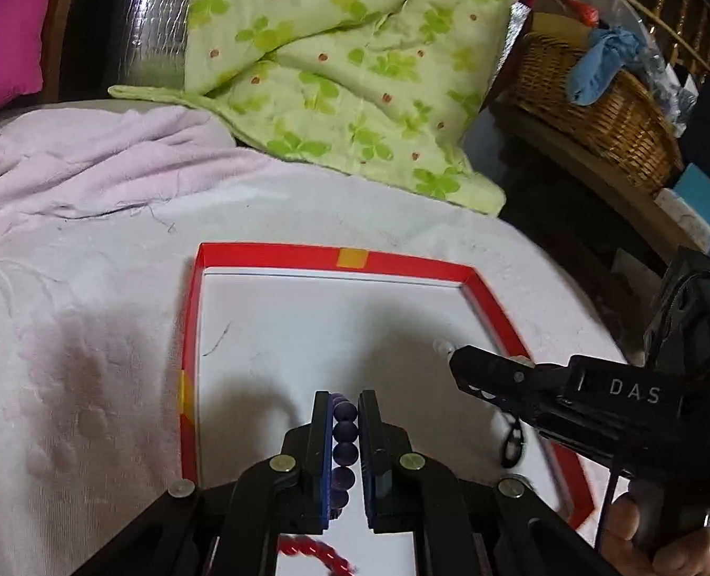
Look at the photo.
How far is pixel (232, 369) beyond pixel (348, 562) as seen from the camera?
Approximately 6.5 cm.

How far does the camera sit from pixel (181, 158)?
It's 32.1 cm away.

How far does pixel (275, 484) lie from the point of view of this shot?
Approximately 6.2 cm.

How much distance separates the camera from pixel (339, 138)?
Pixel (339, 138) sits about 56.9 cm away.

